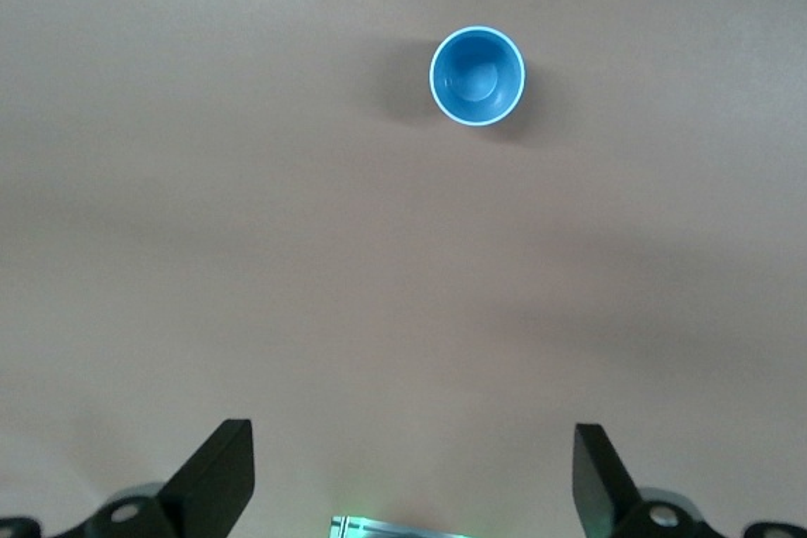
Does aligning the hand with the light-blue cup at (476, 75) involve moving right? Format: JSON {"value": true}
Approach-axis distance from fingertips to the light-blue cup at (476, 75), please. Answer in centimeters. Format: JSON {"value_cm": 40.5}
